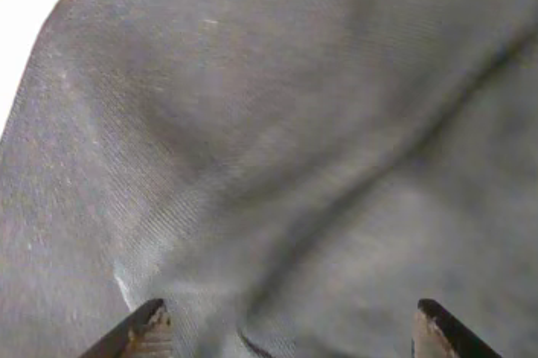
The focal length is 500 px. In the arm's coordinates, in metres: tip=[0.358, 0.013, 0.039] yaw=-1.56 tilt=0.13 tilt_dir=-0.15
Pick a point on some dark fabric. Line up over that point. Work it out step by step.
Dark fabric: at (392, 93)
Spot straight below the gripper: (289, 208)
Offset right in the image ≈ 0.027 m
Offset up in the image ≈ 0.035 m
Image right, in the arm's axes = (cos(yaw), sin(yaw)) = (cos(-1.56), sin(-1.56)) = (0.011, -1.000)
Image up, in the arm's axes = (-sin(yaw), cos(yaw)) = (1.000, 0.011)
Move = offset right × image right + offset up × image up = 0.027 × (0.011, -1.000) + 0.035 × (1.000, 0.011) = (0.035, -0.027) m
New position = tip + move = (0.358, 0.013) + (0.035, -0.027) = (0.393, -0.014) m
Length of the move = √(0.035² + (-0.027)²) = 0.044 m
Already lined up (within 0.02 m)? 0.044 ≥ 0.02, so no
